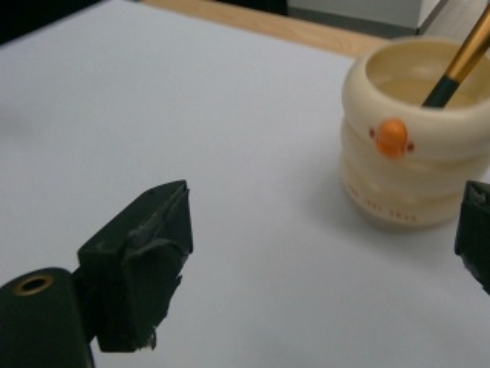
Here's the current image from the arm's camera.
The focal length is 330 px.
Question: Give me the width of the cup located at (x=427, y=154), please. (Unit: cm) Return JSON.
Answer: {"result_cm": 10.0}

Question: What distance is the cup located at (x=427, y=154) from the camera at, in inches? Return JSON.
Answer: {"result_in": 7.2}

